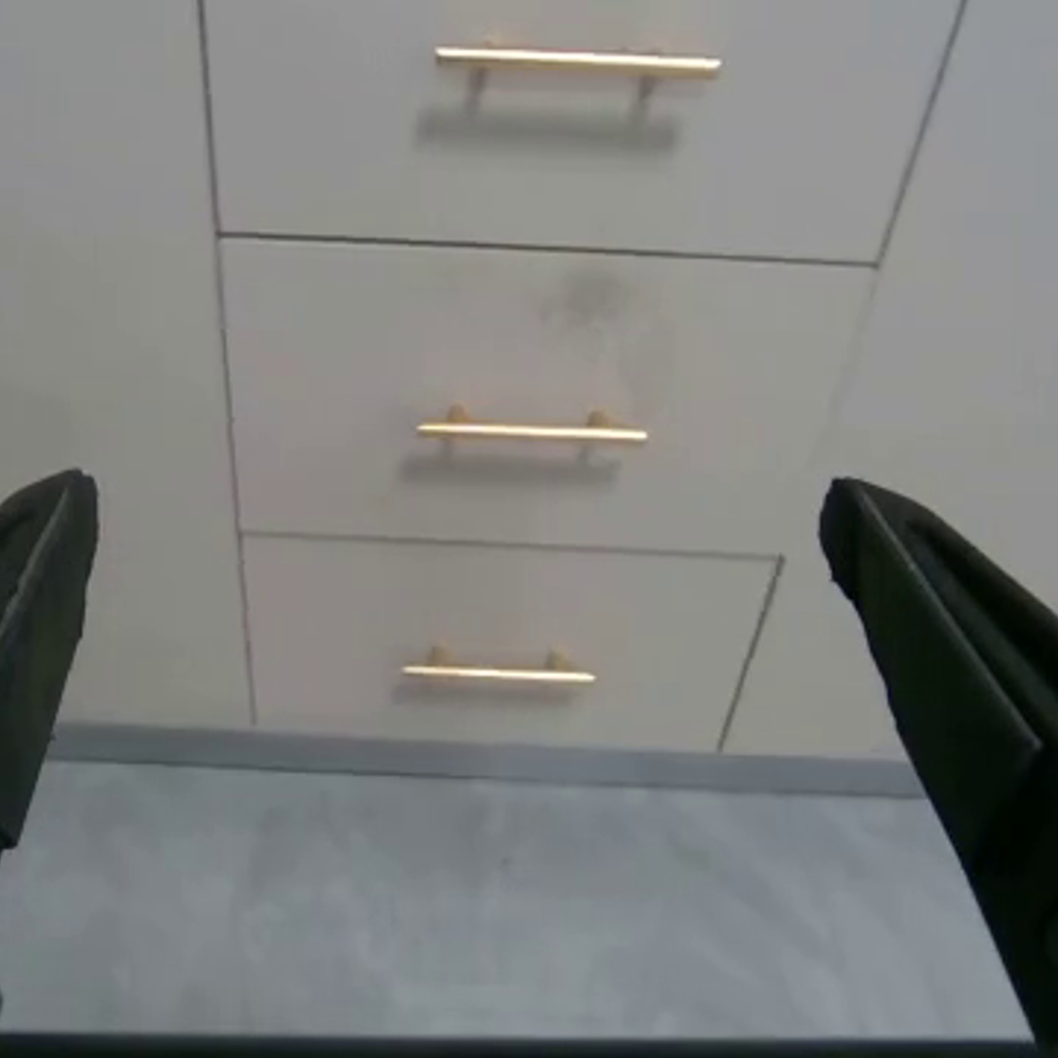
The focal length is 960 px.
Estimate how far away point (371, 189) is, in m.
0.56
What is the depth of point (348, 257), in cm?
59.1
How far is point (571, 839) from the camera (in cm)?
83.3
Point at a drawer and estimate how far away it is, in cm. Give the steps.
Position in the image: (742, 163)
Endpoints: (216, 130), (918, 130)
Size in the image = 918 − 216 = 702 px
True size ≈ 39.6 cm
Depth = focal length × true size ÷ size in the image = 960 × 39.6 ÷ 702 = 54.2 cm
